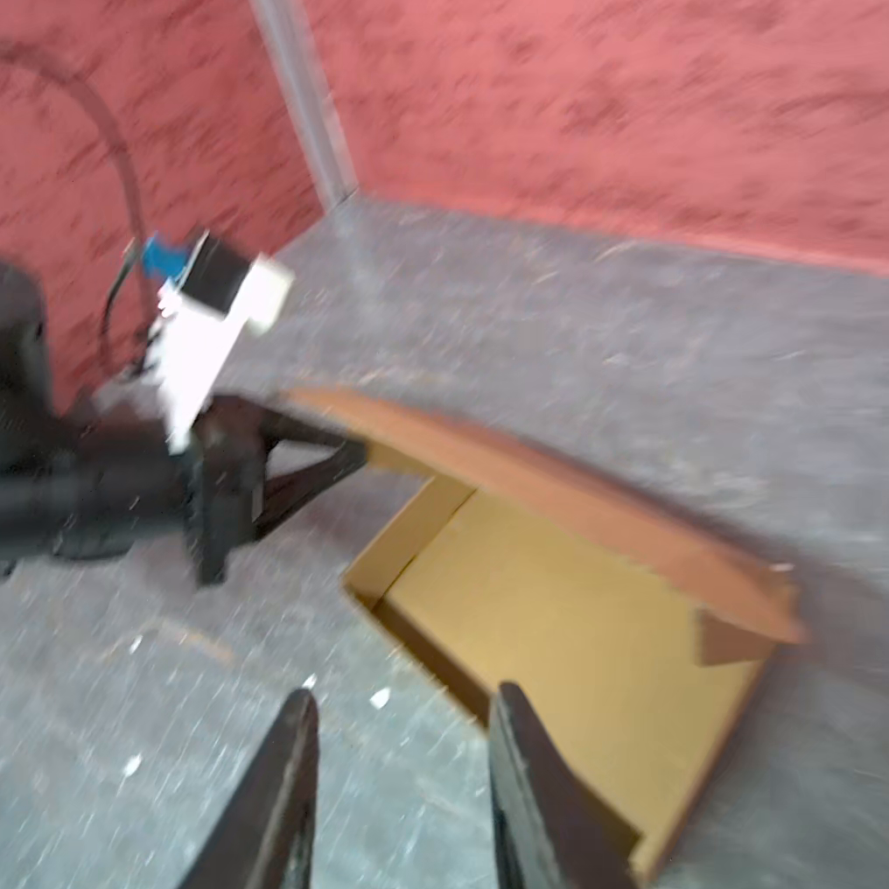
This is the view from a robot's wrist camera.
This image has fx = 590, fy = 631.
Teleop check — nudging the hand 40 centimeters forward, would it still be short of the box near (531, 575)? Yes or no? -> No
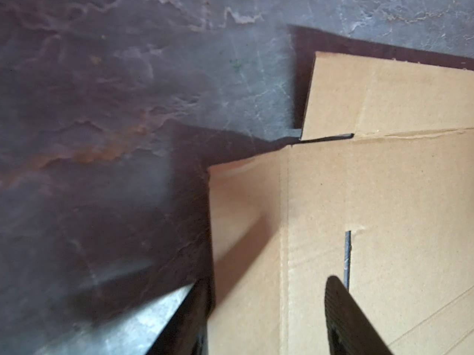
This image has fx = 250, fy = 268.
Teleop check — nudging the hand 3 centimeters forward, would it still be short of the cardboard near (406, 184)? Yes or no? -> Yes
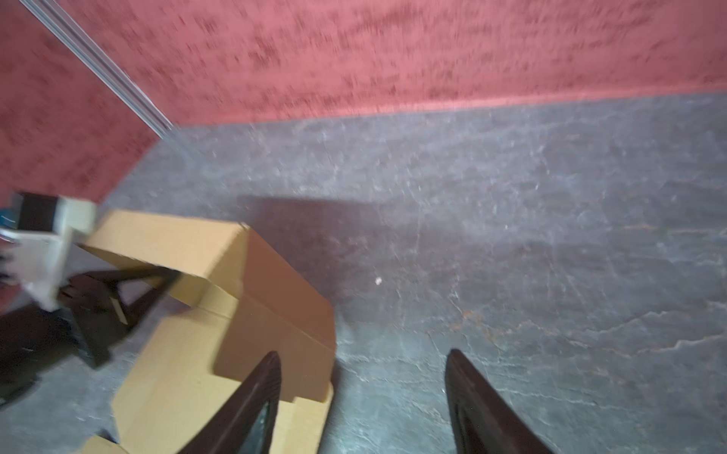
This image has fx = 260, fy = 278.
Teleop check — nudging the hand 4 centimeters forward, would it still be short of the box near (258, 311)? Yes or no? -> Yes
